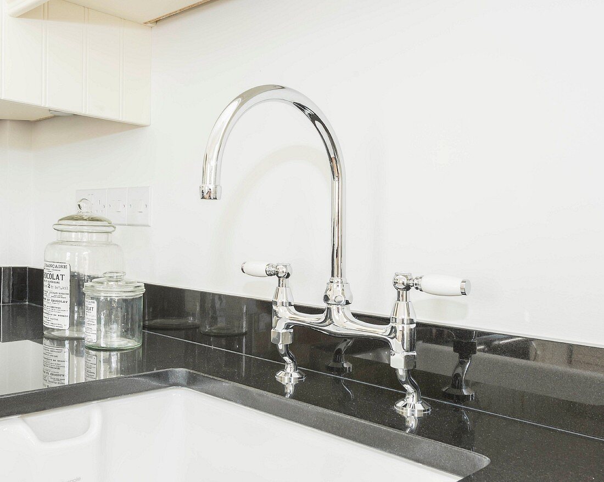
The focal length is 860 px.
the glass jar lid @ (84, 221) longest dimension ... 0.11 metres.
